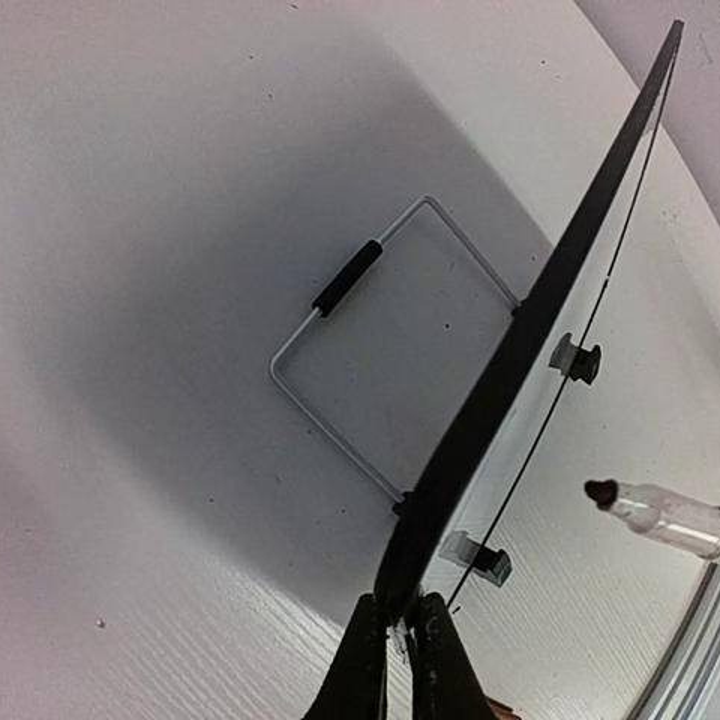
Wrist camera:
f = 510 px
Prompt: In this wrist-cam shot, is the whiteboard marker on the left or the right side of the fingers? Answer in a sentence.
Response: For alignment with the whiteboard marker, the direction of travel is right.

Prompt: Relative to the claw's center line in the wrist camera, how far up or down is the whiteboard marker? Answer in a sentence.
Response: The up/down offset of the whiteboard marker from the tool axis, in the end effector's frame, is 36 millimetres up.

